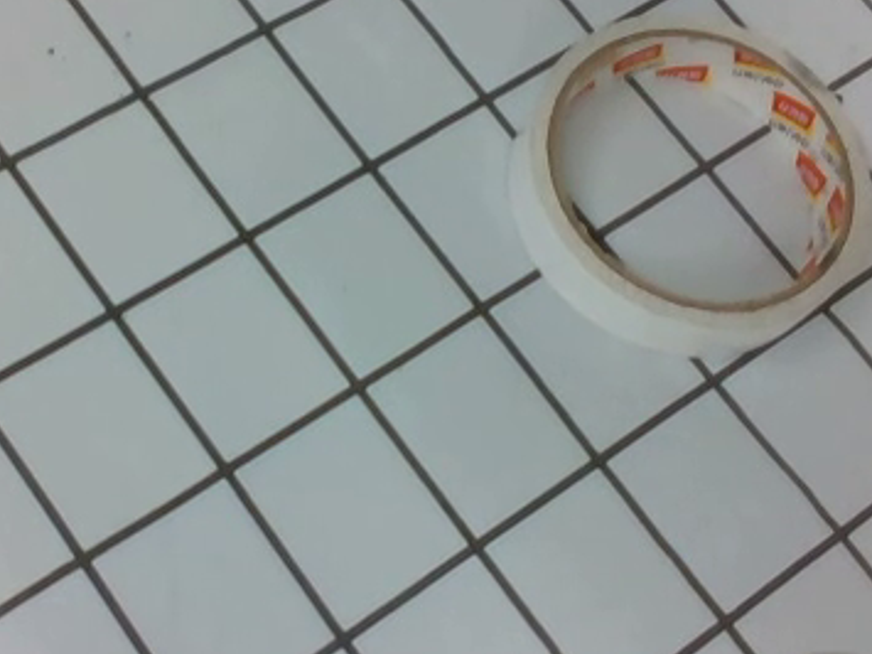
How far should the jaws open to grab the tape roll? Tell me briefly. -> Probably around 9 centimetres.
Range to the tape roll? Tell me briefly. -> Maybe 40 centimetres.
